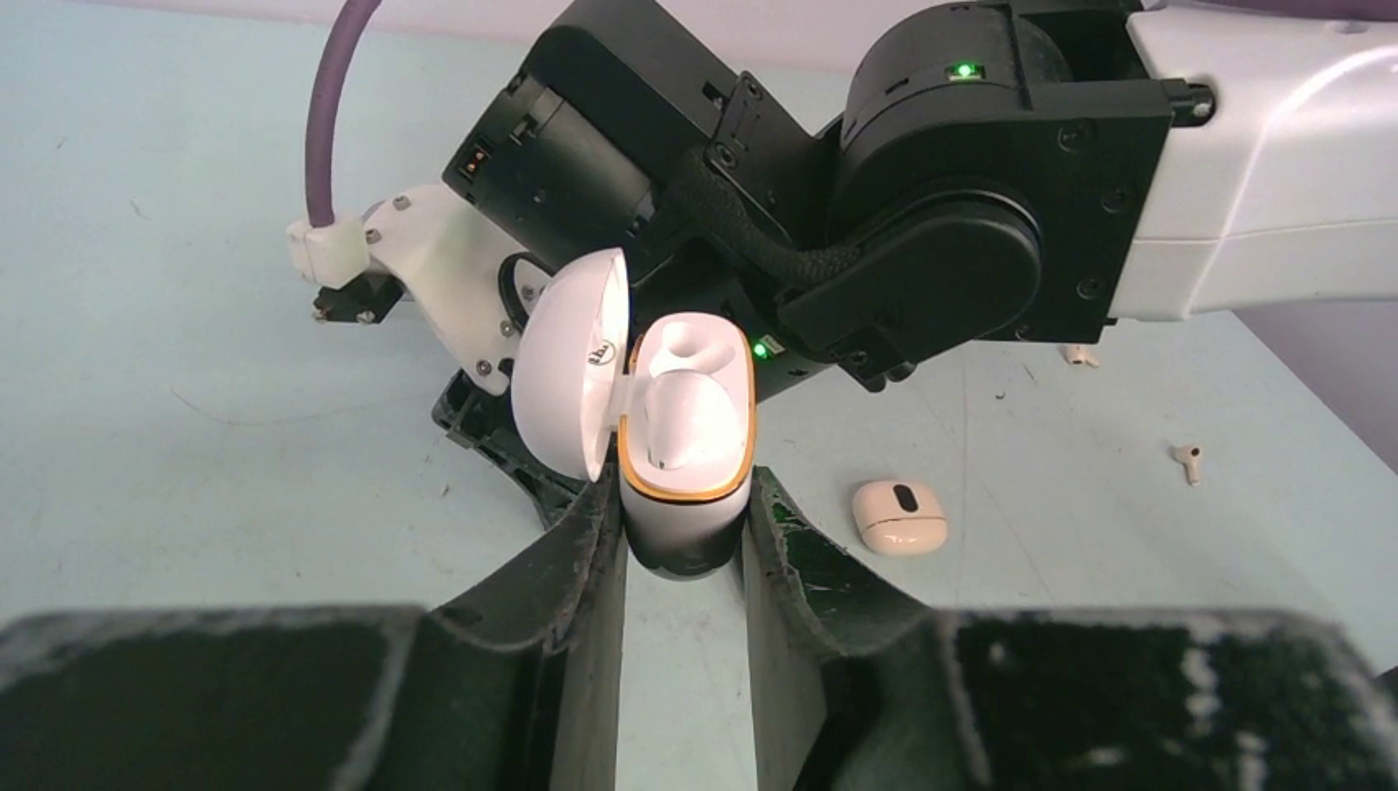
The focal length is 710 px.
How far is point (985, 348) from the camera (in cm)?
55.2
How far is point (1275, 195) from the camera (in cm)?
13.9
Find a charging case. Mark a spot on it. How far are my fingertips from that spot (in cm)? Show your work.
Where the fingertips would meet: pixel (692, 481), depth ≈ 14.9 cm
Charging case: pixel (666, 396), depth ≈ 11.3 cm
Ahead = object depth − fingertip depth = 11.3 − 14.9 = -3.6 cm
Right of the fingertips ≈ -0.3 cm
Down from the fingertips ≈ -1.8 cm
Straight-line distance = √(ahead² + right² + down²) = √((-3.6)² + (-0.3)² + (-1.8)²) = 4.0 cm
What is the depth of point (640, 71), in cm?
16.1
